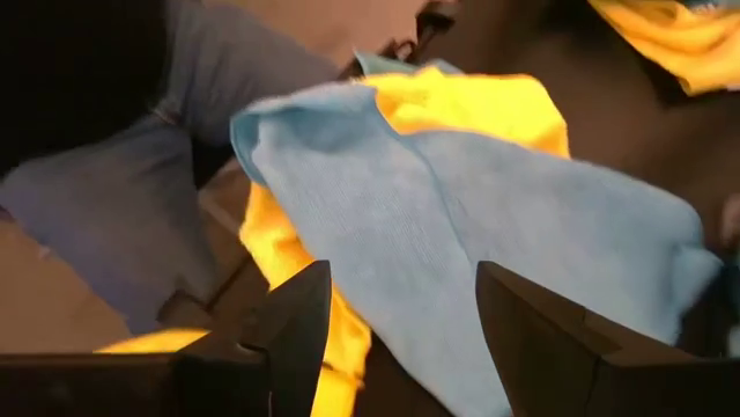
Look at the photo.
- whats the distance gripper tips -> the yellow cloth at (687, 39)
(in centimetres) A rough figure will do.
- roughly 37 centimetres
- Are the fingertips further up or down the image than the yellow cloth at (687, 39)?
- down
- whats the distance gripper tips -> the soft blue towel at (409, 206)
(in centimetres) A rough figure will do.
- roughly 11 centimetres
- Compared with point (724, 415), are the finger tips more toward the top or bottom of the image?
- top
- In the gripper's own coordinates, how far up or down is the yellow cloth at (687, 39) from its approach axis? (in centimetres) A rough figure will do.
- up by 8 centimetres
